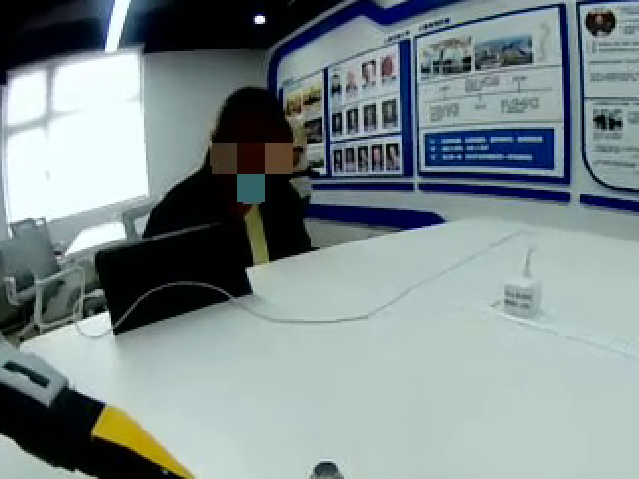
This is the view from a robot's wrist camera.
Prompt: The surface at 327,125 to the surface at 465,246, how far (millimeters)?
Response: The distance is about 3269 millimeters.

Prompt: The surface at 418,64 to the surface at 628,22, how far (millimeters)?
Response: The distance is about 1516 millimeters.

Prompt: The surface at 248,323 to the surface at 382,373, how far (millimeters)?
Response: The distance is about 222 millimeters.

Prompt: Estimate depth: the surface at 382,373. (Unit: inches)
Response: Somewhere near 13.5 inches.

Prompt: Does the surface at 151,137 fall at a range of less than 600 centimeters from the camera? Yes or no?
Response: Yes.

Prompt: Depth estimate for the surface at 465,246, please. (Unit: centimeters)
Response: The depth is 78.4 centimeters.

